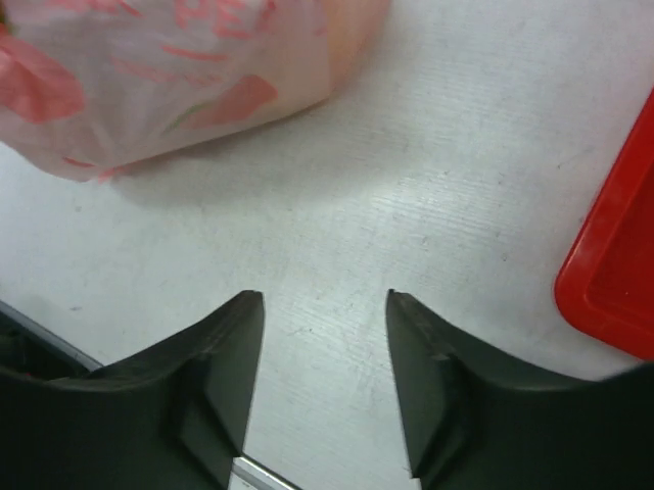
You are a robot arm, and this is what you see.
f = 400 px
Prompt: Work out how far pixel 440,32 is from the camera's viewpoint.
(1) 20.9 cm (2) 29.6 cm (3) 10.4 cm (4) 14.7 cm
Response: (2) 29.6 cm

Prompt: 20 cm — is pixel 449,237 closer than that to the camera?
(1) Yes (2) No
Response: (2) No

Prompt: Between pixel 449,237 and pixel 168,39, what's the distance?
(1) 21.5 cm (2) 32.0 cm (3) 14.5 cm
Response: (1) 21.5 cm

